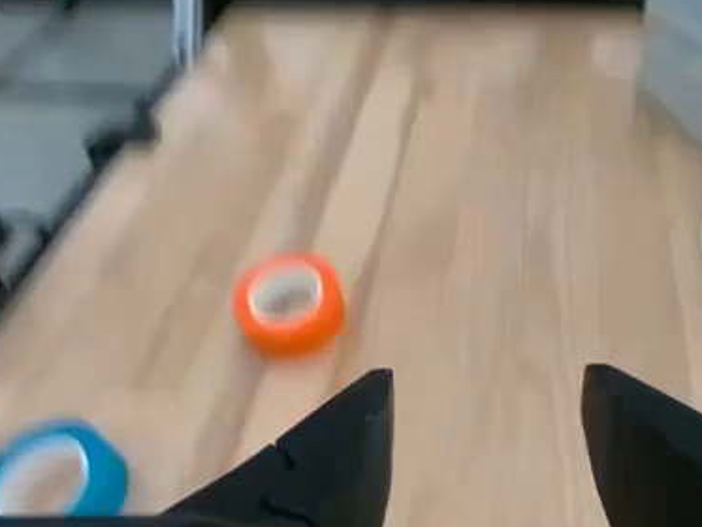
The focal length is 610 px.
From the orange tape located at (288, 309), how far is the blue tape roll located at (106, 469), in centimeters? 12.8 centimeters
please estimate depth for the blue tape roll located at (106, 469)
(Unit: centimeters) 29.2 centimeters
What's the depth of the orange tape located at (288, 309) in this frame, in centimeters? 36.6 centimeters
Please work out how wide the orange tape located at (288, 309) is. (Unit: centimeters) 6.0 centimeters
